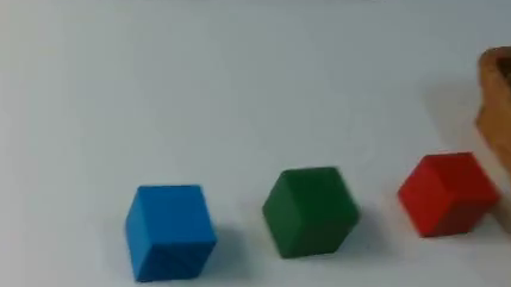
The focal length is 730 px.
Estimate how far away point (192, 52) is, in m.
0.707
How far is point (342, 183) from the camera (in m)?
0.559
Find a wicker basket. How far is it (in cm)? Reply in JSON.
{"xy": [505, 67], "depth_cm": 70.1}
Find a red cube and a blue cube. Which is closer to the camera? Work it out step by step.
Red cube: pixel (447, 194), depth ≈ 58.5 cm
Blue cube: pixel (169, 230), depth ≈ 49.6 cm
Compare the depths: 49.6 < 58.5
Closer to the camera: blue cube
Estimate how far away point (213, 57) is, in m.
0.709
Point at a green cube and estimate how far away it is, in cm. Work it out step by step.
Position in the image: (310, 208)
Edge pixels: (293, 169), (327, 252)
Apparent span = √((327 − 293)² + (252 − 169)²) = 90 px
Actual span ≈ 7.1 cm
Distance = focal length × actual span / apparent span = 730 × 7.1 / 90 = 57.6 cm
